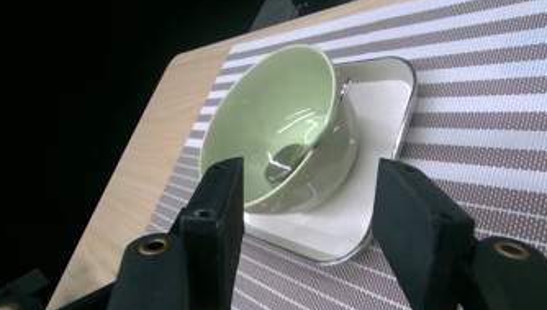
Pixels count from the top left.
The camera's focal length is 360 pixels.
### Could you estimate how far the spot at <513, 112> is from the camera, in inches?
The spot at <513, 112> sits 7.7 in from the camera.

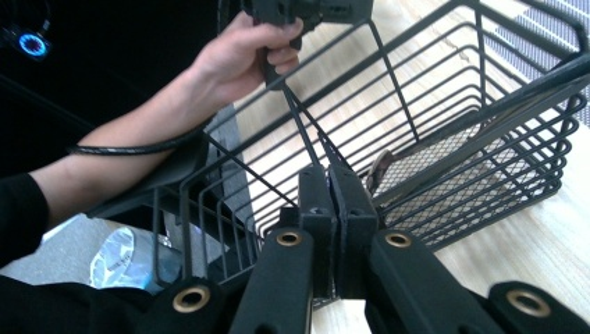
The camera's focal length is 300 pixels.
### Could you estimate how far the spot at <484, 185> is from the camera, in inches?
The spot at <484, 185> sits 8.8 in from the camera.

